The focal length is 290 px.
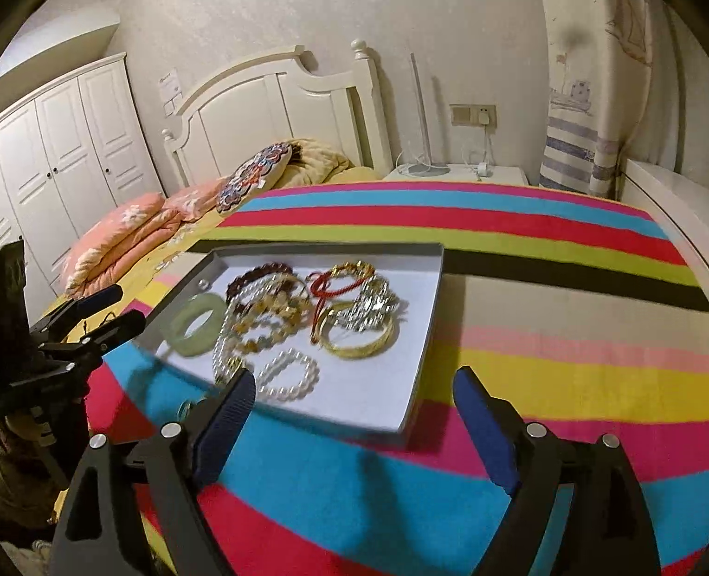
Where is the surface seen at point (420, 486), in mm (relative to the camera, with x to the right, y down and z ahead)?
(36, 107, 125)

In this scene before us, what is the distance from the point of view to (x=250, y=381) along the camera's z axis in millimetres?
105

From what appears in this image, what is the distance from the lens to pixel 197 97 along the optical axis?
1.21m

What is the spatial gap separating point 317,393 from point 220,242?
376 mm

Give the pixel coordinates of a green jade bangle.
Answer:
(197, 327)

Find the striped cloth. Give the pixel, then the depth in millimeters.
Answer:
(561, 362), 158 millimeters

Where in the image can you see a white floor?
(412, 362)

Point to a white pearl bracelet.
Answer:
[287,376]

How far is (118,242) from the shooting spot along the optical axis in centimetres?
96.2

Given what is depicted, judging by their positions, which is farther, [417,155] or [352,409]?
[417,155]

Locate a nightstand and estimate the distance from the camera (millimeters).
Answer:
(459, 172), 930 millimeters

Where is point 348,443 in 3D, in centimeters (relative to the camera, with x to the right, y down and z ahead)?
(-0.4, 9.4, 15.5)

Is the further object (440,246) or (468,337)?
(440,246)

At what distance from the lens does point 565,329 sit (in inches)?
7.01

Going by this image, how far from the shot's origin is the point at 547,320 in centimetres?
19.1

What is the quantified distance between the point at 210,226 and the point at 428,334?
116.9 centimetres

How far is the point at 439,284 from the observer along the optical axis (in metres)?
0.22

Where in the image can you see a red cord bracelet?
(325, 283)

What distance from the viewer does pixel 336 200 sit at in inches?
18.68

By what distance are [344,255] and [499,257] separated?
6.24 inches

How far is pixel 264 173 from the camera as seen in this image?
2.995 feet

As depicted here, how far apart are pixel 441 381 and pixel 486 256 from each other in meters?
0.15

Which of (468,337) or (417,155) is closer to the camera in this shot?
(468,337)
